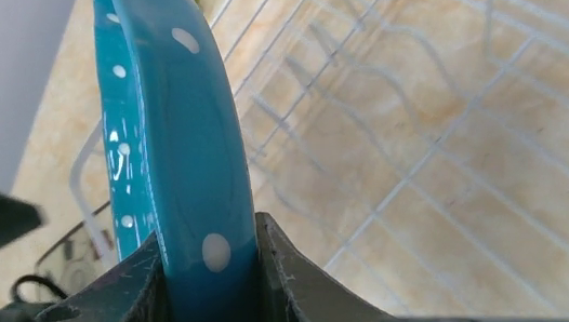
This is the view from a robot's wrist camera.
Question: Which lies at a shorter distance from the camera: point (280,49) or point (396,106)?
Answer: Point (396,106).

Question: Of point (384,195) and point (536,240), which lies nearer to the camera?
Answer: Point (536,240).

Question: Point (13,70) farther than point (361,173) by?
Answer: 325mm.

